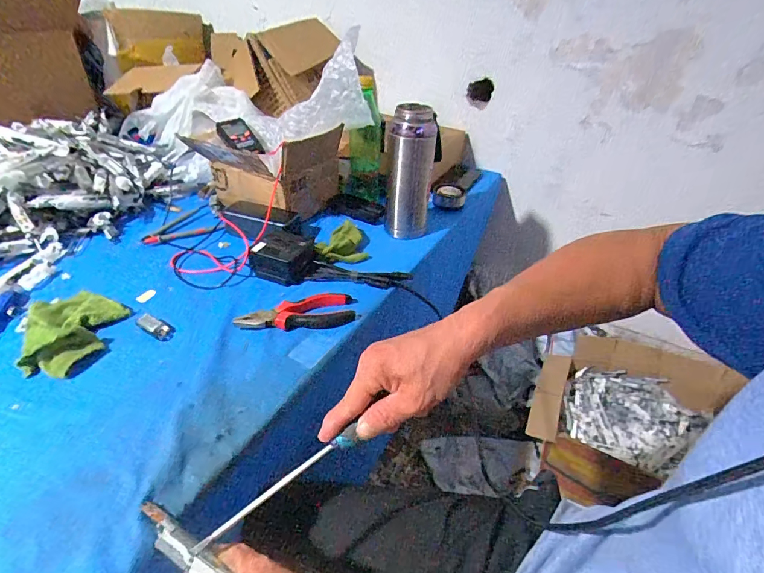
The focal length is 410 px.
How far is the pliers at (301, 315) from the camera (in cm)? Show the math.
Edge pixels: (233, 324), (354, 311)
Real span parallel to the image plane ~ 16.5 cm
Span in pixels = sqrt((354 - 233)**2 + (324 - 311)**2) = 122 px
Depth = focal length * real span / span in pixels = 410 * 16.5 / 122 = 55.5 cm
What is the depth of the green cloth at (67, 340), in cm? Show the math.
Edge pixels: (26, 314), (132, 314)
Real span parallel to the image plane ~ 13.5 cm
Span in pixels = 132 - 26 = 106 px
Depth = focal length * real span / span in pixels = 410 * 13.5 / 106 = 52.2 cm
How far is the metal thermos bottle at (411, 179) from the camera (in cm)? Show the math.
Edge pixels: (411, 102), (411, 238)
Real span parallel to the image plane ~ 23.6 cm
Span in pixels = 238 - 102 = 136 px
Depth = focal length * real span / span in pixels = 410 * 23.6 / 136 = 71.1 cm
